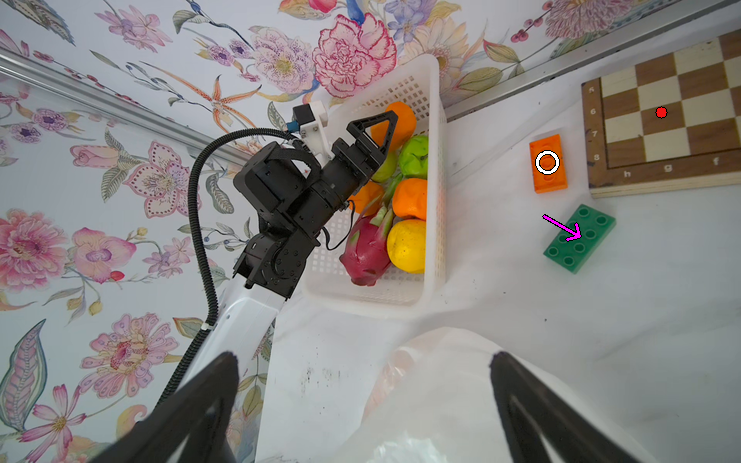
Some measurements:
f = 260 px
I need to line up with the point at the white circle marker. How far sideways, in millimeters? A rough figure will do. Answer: Right: 234mm
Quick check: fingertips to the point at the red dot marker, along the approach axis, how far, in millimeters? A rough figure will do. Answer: 194mm
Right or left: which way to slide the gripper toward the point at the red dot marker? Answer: Right
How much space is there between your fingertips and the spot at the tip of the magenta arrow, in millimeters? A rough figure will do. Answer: 295mm
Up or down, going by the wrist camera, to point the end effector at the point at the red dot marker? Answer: Up
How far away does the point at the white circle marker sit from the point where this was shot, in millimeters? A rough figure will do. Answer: 319mm
